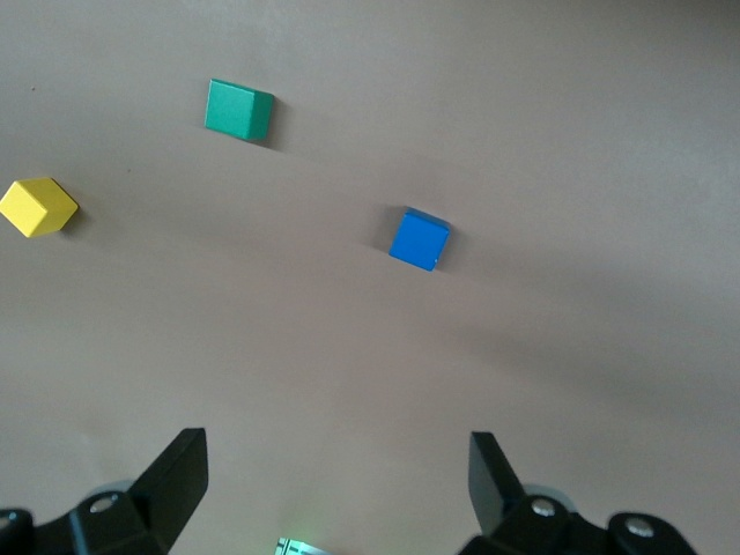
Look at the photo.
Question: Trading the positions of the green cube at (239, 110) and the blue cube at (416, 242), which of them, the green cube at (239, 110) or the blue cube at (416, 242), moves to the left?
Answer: the blue cube

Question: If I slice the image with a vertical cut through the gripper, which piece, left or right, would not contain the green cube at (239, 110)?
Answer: right

